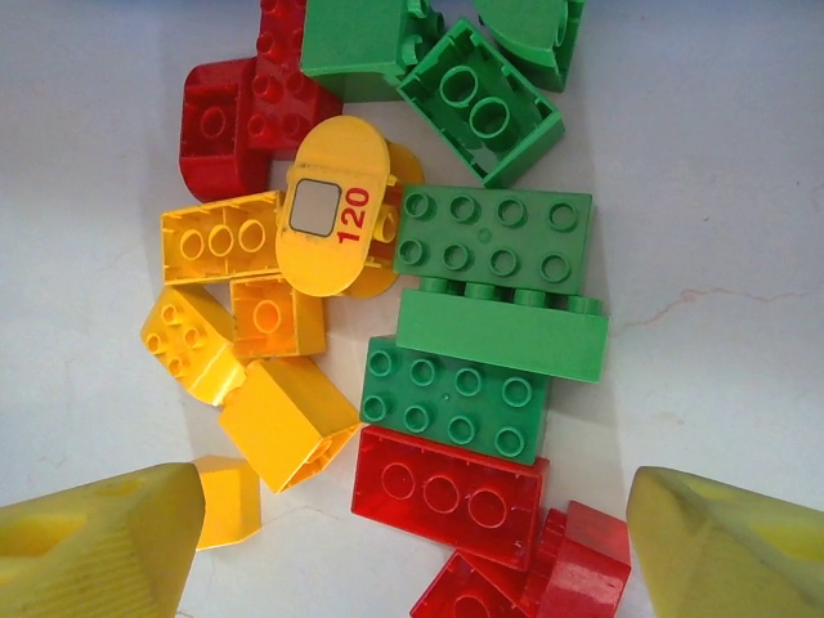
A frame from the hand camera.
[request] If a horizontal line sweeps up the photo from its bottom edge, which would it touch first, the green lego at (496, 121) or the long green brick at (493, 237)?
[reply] the long green brick
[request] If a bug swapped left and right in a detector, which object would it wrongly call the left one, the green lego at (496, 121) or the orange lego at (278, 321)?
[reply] the green lego
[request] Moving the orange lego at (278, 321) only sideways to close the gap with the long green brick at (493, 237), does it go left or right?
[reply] right
